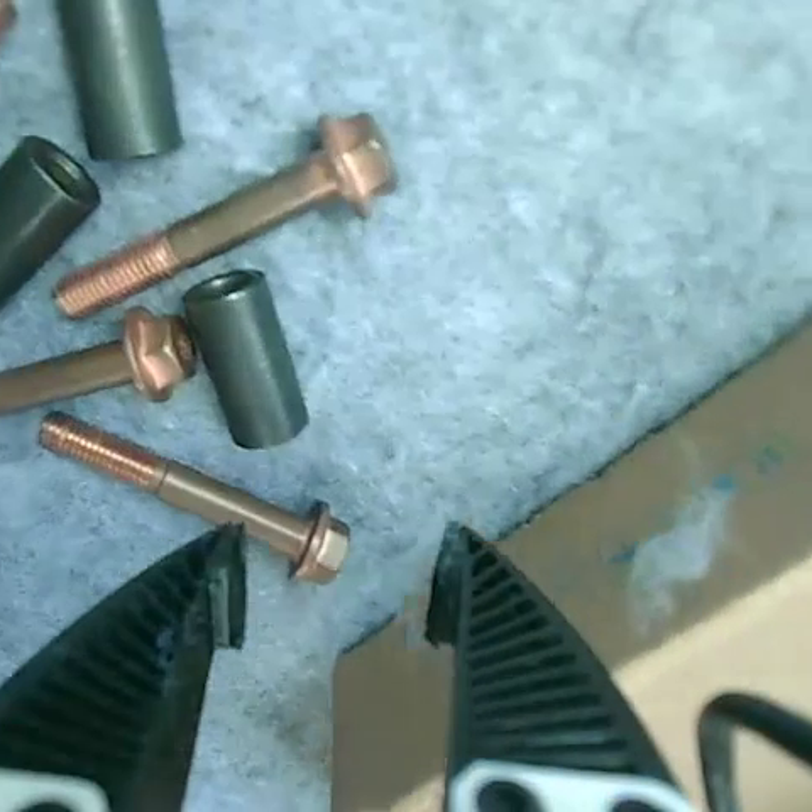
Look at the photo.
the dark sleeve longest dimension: 4 cm.
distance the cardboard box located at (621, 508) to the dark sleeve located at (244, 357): 9 cm.
